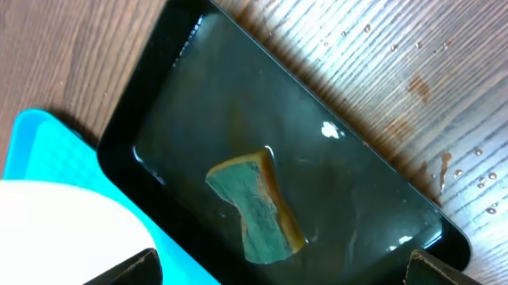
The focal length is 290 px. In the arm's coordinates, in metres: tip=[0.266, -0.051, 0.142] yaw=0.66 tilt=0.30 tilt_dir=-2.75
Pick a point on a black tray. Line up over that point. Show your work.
Black tray: at (215, 103)
Where the gripper would land: (336, 142)
Gap right in the image ≈ -0.106 m
Gap up in the image ≈ 0.025 m
Image right, in the arm's axes = (cos(yaw), sin(yaw)) = (cos(0.66), sin(0.66)) = (0.790, 0.613)
Image up, in the arm's axes = (-sin(yaw), cos(yaw)) = (-0.613, 0.790)
Move = gap right × image right + gap up × image up = -0.106 × (0.790, 0.613) + 0.025 × (-0.613, 0.790) = (-0.099, -0.045) m
New position = tip + move = (0.266, -0.051) + (-0.099, -0.045) = (0.167, -0.096) m
Length of the move = √((-0.099)² + (-0.045)²) = 0.109 m
Already lined up (within 0.02 m)? 0.109 ≥ 0.02, so no
